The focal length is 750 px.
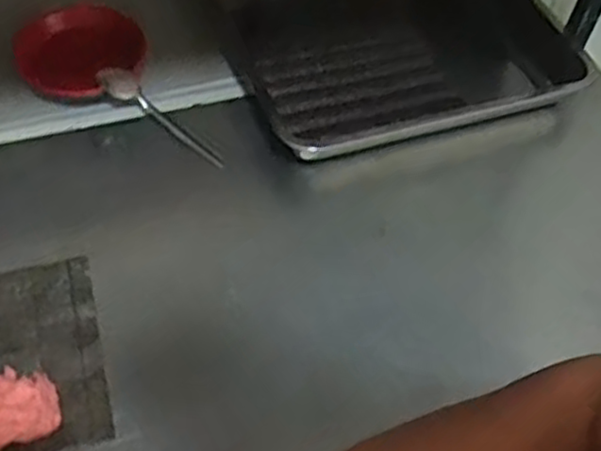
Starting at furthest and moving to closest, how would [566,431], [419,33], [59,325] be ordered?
[419,33]
[59,325]
[566,431]

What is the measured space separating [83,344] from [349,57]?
41.1 centimetres

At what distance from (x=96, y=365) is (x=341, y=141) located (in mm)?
329

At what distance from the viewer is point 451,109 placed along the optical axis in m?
0.79

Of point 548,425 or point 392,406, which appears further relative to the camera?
point 392,406

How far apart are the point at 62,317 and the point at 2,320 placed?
0.05m

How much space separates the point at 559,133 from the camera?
890mm

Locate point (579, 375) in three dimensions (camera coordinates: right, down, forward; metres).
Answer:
(0.130, 0.070, 0.347)

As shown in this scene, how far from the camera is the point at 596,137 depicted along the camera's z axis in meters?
0.85

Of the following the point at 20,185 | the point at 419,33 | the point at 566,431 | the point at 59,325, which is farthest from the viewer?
the point at 419,33

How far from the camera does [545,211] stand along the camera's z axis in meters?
0.92

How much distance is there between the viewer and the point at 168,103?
87.3cm

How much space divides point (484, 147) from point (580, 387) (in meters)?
0.54

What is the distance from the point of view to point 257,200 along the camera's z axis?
784 millimetres

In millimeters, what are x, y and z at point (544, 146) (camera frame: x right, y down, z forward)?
(296, -95, 904)

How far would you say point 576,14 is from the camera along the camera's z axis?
0.91 meters

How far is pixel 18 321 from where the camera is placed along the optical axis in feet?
2.20

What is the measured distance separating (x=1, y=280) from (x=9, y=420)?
0.15 metres

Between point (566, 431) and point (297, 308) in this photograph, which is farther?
point (297, 308)

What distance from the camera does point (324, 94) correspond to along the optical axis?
2.631ft

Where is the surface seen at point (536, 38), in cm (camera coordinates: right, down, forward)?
(29.0, -23.0, 91.8)

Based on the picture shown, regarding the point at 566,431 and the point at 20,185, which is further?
the point at 20,185
